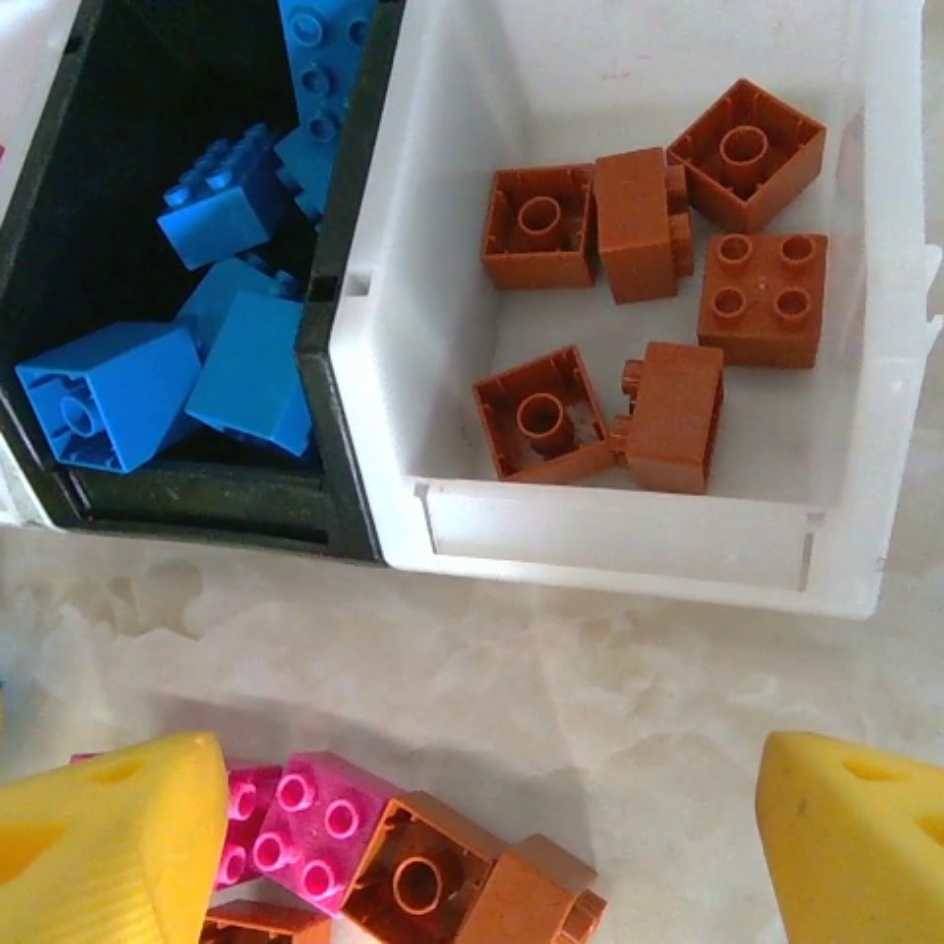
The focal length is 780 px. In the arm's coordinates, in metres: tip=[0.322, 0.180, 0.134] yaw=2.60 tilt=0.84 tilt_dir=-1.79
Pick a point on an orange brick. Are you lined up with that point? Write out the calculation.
Orange brick: at (642, 201)
Where the gripper would land, going straight down: (645, 761)
Error right in the image ≈ 0.015 m
Error up in the image ≈ 0.146 m
Image right, in the arm's axes = (cos(yaw), sin(yaw)) = (cos(2.60), sin(2.60)) = (-0.857, 0.516)
Image up, in the arm's axes = (-sin(yaw), cos(yaw)) = (-0.516, -0.857)
Move = error right * image right + error up * image up = 0.015 * (-0.857, 0.516) + 0.146 * (-0.516, -0.857) = (-0.088, -0.117) m
Goal = tip + move = (0.322, 0.180) + (-0.088, -0.117) = (0.234, 0.063) m
Distance to move = sqrt((-0.088)^2 + (-0.117)^2) = 0.146 m
Lined up (within 0.02 m)? 0.146 >= 0.02, so no
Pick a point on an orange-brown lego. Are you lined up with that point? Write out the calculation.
Orange-brown lego: at (752, 152)
Where the gripper would land, going straight down: (645, 761)
Error right in the image ≈ 0.046 m
Error up in the image ≈ 0.166 m
Image right, in the arm's axes = (cos(yaw), sin(yaw)) = (cos(2.60), sin(2.60)) = (-0.857, 0.516)
Image up, in the arm's axes = (-sin(yaw), cos(yaw)) = (-0.516, -0.857)
Move = error right * image right + error up * image up = 0.046 * (-0.857, 0.516) + 0.166 * (-0.516, -0.857) = (-0.125, -0.119) m
Goal = tip + move = (0.322, 0.180) + (-0.125, -0.119) = (0.197, 0.061) m
Distance to move = sqrt((-0.125)^2 + (-0.119)^2) = 0.173 m
Lined up (within 0.02 m)? 0.173 >= 0.02, so no
